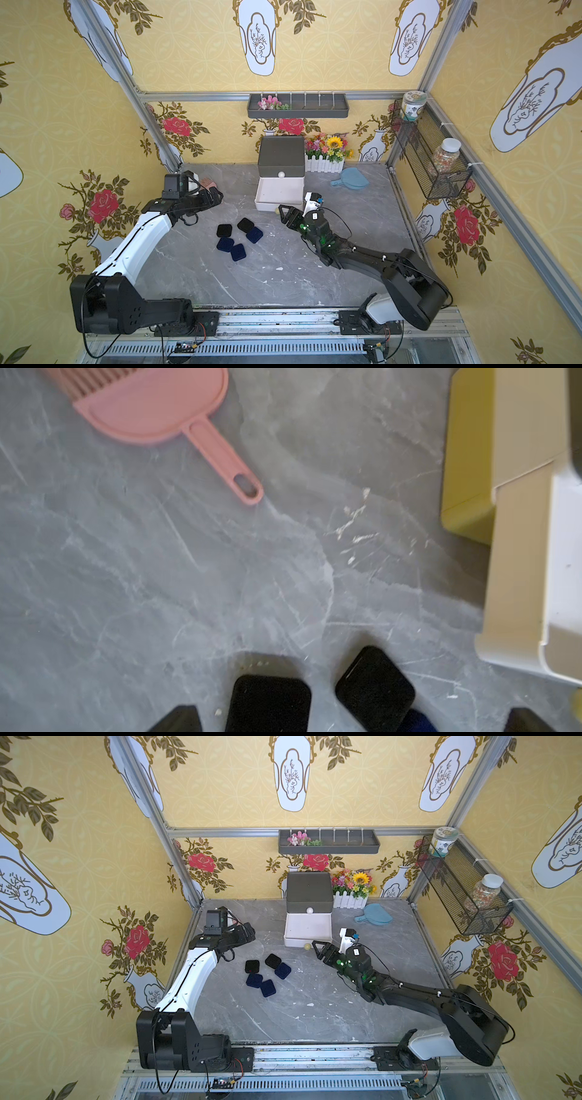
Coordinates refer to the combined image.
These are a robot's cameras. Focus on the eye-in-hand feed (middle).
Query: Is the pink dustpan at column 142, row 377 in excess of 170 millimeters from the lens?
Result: Yes.
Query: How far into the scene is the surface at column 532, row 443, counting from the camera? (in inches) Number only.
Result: 9.2
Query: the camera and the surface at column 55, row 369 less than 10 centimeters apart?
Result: No.
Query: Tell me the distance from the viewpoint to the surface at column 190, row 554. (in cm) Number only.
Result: 27.4
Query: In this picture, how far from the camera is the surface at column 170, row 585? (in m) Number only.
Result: 0.267
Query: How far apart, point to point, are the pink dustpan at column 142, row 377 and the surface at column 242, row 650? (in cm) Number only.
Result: 22.0
